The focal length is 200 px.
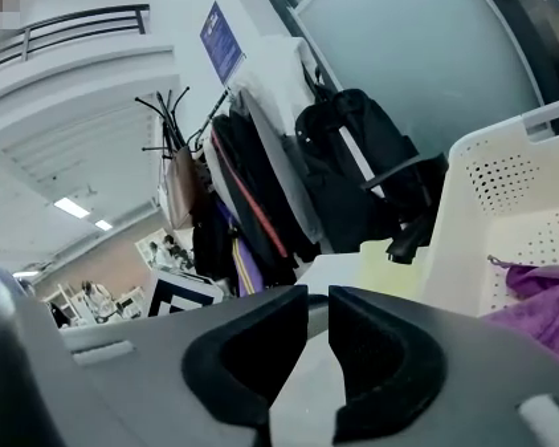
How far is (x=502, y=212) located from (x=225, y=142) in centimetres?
85.3

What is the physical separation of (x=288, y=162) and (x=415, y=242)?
542mm

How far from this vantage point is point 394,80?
2.324 ft

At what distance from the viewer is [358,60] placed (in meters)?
0.767

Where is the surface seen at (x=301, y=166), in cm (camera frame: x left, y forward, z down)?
(-7.3, 67.0, -19.5)

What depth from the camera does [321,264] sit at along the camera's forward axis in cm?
48.9

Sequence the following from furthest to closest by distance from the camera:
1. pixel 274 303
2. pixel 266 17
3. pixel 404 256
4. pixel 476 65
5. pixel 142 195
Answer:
pixel 142 195
pixel 266 17
pixel 476 65
pixel 404 256
pixel 274 303

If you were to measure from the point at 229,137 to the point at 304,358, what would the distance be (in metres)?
0.768

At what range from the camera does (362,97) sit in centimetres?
46.2

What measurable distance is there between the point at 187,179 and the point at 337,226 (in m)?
0.604

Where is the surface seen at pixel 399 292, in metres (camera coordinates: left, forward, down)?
(-0.170, 0.261, 0.108)

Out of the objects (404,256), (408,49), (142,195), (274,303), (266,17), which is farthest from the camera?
(142,195)

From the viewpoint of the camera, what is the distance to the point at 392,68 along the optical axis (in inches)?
26.70

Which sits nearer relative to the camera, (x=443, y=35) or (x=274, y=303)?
(x=274, y=303)

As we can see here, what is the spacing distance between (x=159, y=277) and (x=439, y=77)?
1.115 m

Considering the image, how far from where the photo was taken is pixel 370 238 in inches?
18.05

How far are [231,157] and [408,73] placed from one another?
2.969 feet

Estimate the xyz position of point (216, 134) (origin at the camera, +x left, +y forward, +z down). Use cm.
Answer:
(26.8, 76.9, -35.2)

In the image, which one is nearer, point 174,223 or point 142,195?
point 174,223

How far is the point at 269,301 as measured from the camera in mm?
90

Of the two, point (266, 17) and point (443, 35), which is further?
point (266, 17)

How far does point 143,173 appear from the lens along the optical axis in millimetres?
3668

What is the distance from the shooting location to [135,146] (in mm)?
2680
